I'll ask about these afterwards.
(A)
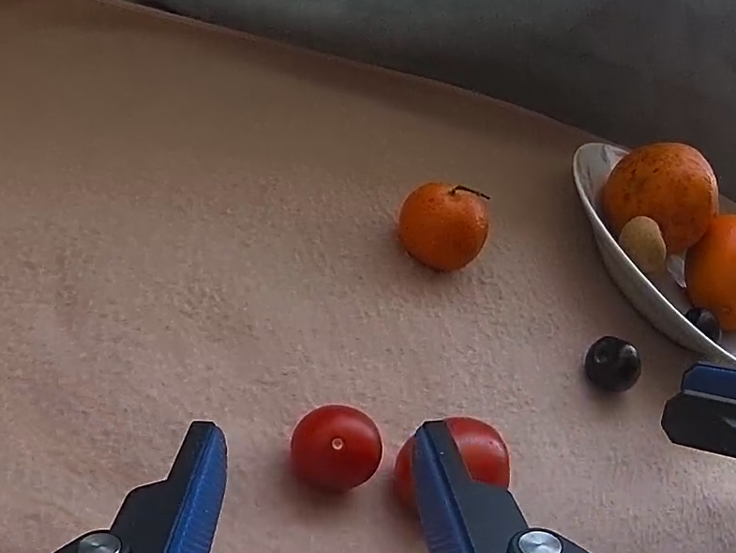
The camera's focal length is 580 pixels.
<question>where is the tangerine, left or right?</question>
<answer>right</answer>
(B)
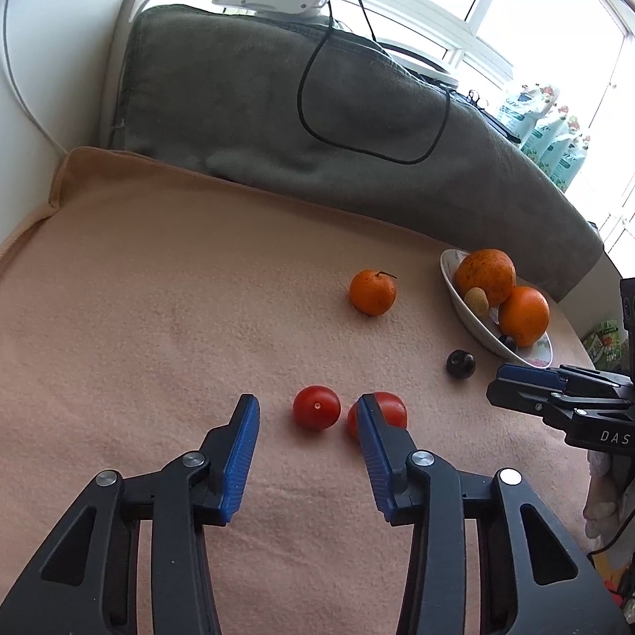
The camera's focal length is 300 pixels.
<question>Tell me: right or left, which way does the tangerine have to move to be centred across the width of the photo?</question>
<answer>left</answer>
